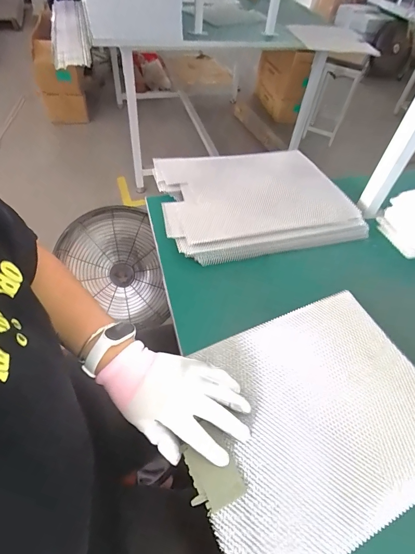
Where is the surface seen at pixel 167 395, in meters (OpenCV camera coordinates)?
(-0.045, 0.134, 0.362)

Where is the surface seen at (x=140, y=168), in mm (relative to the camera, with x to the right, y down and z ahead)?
(-352, -568, 1689)

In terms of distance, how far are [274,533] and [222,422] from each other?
11.1 centimetres

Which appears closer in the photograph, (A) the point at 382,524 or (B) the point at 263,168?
(A) the point at 382,524

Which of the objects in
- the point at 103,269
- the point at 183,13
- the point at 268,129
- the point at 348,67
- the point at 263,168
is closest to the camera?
the point at 263,168

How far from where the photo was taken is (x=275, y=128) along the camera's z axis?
90.31 inches

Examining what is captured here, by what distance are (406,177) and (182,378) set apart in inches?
29.01

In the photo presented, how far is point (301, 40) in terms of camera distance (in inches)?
51.52

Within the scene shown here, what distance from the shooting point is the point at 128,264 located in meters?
1.076

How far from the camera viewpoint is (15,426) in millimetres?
232

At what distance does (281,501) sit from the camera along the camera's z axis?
0.336 m

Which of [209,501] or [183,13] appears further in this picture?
[183,13]

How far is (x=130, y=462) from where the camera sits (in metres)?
0.548

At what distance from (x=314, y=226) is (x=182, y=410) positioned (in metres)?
0.389

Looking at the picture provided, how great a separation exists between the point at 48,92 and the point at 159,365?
7.622 feet

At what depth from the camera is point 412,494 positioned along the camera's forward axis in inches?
13.39

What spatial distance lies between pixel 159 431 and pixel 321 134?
227.3cm

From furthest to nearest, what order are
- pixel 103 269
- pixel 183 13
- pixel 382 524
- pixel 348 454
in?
pixel 183 13
pixel 103 269
pixel 348 454
pixel 382 524

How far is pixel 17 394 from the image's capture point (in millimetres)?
238

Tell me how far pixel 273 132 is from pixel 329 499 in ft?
7.799

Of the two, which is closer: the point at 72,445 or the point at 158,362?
the point at 72,445

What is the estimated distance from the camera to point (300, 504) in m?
0.335

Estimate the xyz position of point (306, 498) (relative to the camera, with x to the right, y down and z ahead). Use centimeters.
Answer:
(10.5, 23.3, 33.9)
